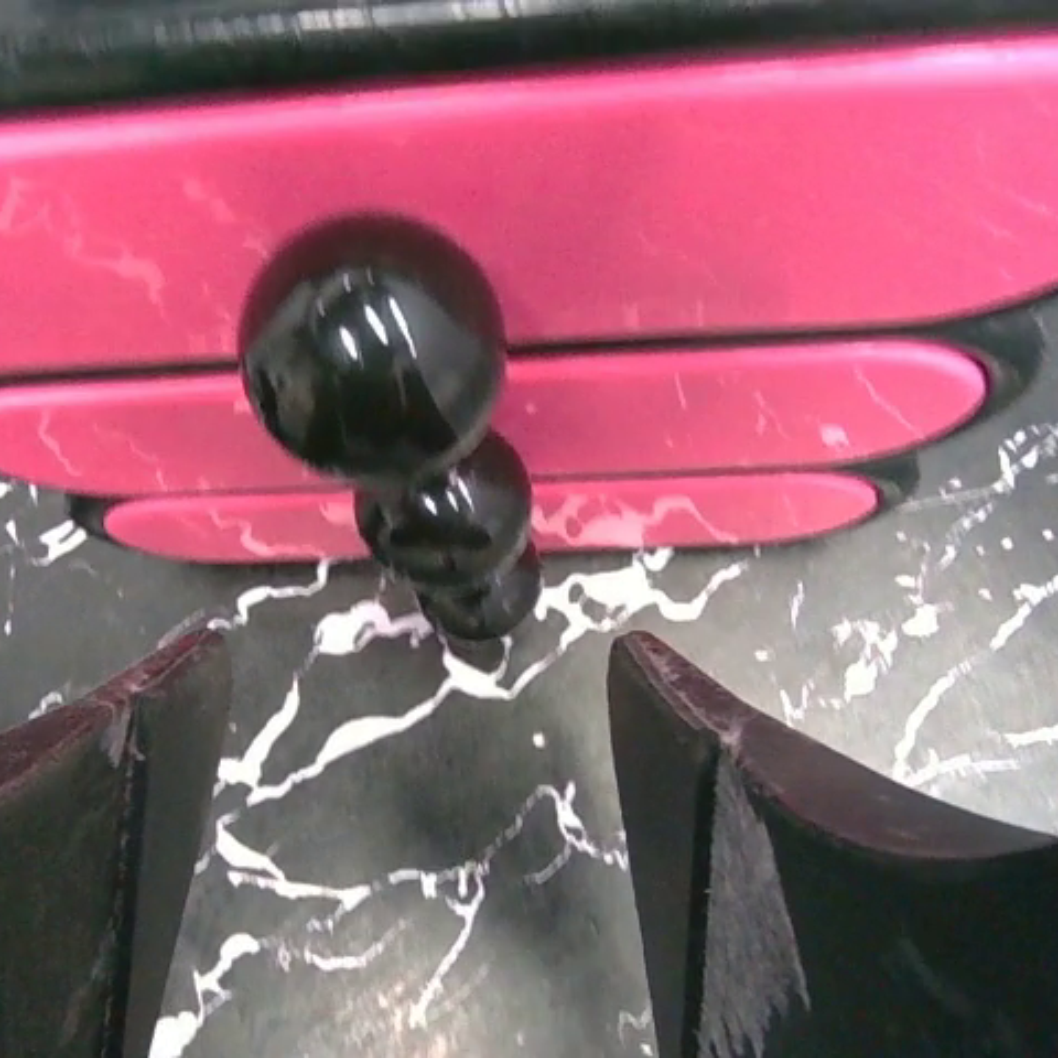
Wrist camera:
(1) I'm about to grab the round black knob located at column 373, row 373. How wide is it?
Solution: Approx. 2.6 cm
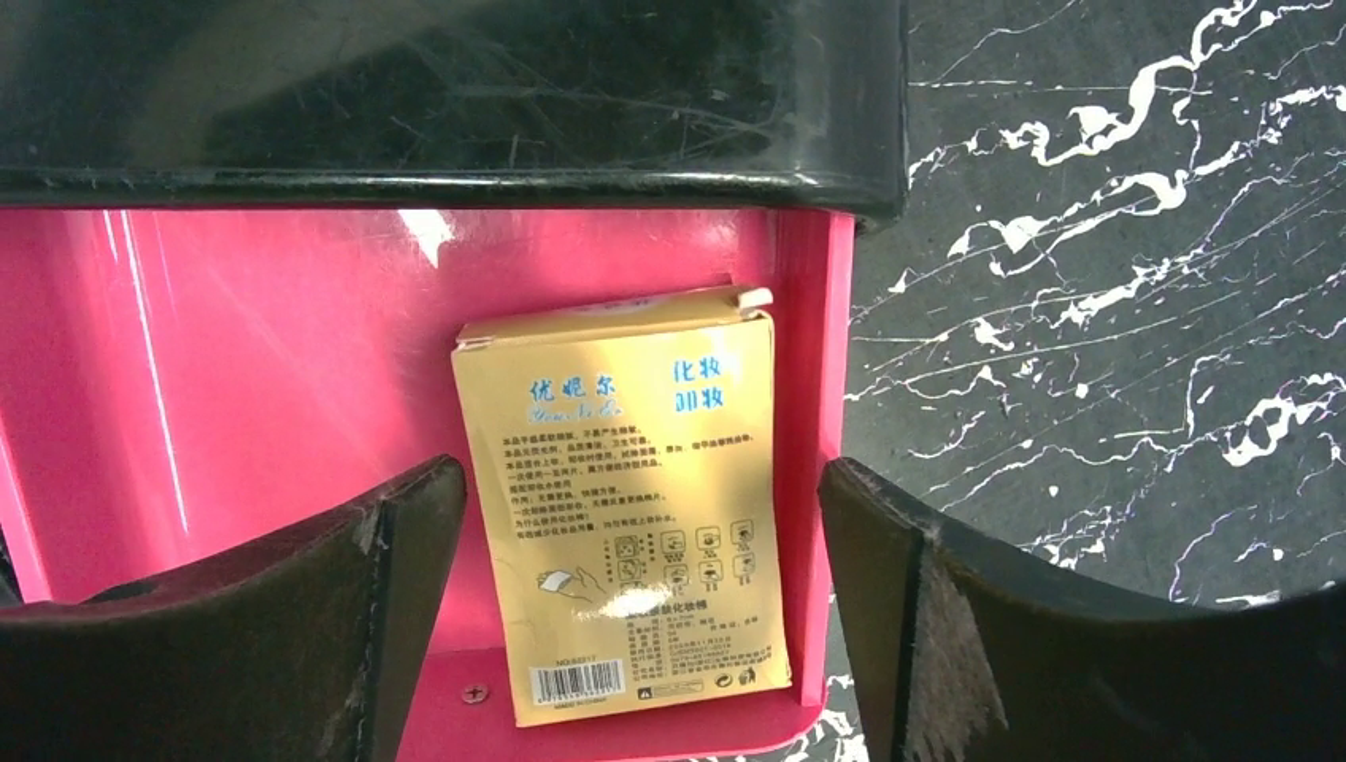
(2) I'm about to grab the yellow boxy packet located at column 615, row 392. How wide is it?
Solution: Approx. 6.3 cm
